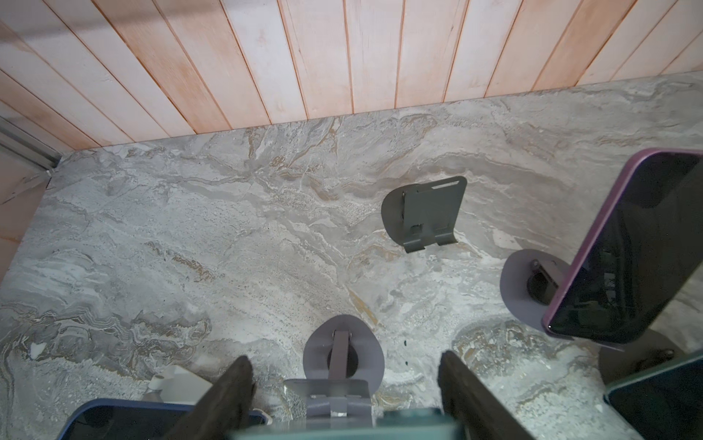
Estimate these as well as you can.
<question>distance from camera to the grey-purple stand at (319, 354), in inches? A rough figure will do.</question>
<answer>11 in.</answer>
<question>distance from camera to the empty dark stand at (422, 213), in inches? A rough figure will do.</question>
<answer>10 in.</answer>
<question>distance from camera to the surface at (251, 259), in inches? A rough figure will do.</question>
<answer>13 in.</answer>
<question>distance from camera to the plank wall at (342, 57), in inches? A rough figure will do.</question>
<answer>13 in.</answer>
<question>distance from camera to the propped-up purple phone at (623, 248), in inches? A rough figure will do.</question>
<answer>7 in.</answer>
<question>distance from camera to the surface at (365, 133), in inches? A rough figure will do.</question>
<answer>15 in.</answer>
